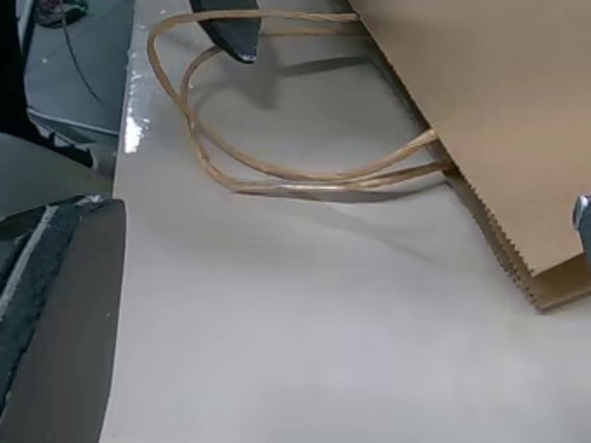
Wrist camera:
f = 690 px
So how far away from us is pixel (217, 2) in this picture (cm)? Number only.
26
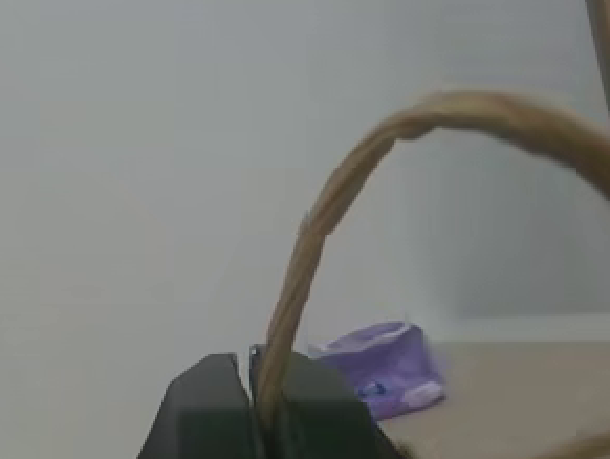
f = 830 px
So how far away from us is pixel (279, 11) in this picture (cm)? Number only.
88
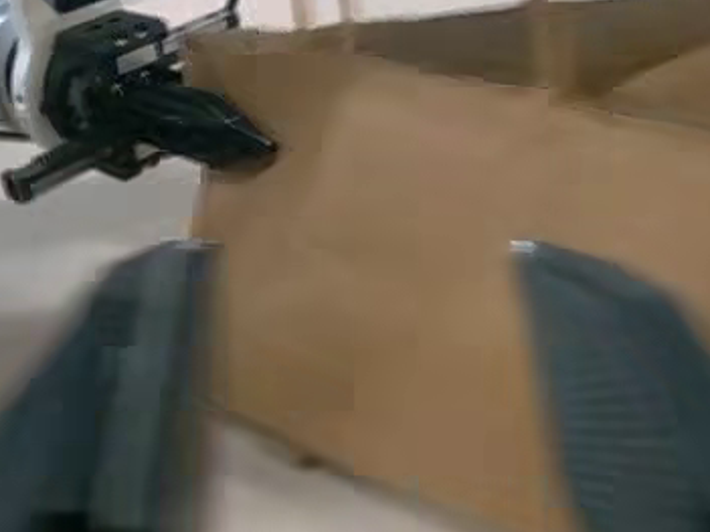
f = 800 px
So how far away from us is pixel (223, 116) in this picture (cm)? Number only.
28
